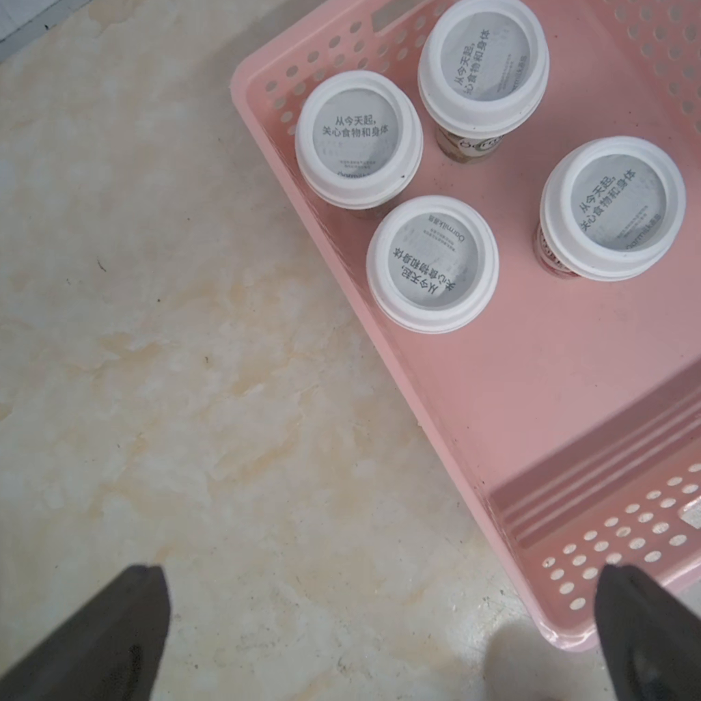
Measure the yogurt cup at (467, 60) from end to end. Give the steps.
Real size ≈ 6.8 cm
Edge pixels: (434, 26), (525, 120)
Apparent size = √((525 − 434)² + (120 − 26)²) = 131 px
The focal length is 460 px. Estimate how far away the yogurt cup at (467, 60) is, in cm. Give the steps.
Depth = focal length × real size / apparent size = 460 × 6.8 / 131 = 23.9 cm
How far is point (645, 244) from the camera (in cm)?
22.9
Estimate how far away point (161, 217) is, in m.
0.34
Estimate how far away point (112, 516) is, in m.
0.33
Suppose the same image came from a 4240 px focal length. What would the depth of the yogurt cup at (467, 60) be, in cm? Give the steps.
Depth = focal length × real size / apparent size = 4240 × 6.8 / 131 = 220.1 cm
